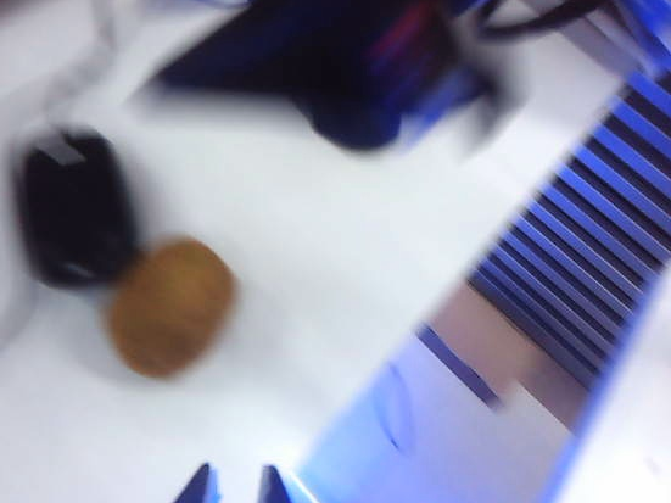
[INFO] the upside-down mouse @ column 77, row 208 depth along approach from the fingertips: 7.4 in
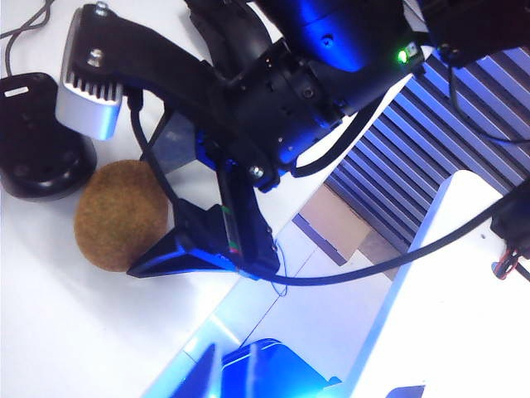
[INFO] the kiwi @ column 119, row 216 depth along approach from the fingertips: 4.7 in
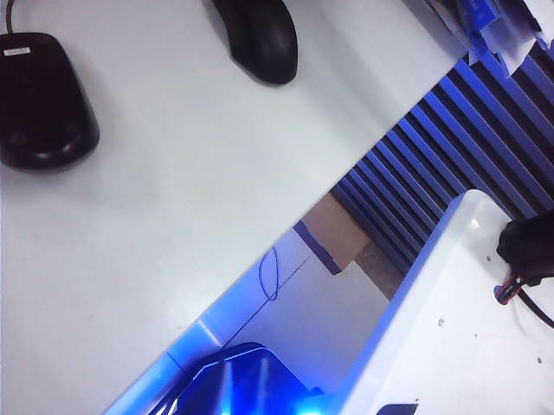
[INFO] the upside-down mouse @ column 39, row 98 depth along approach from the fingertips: 6.3 in
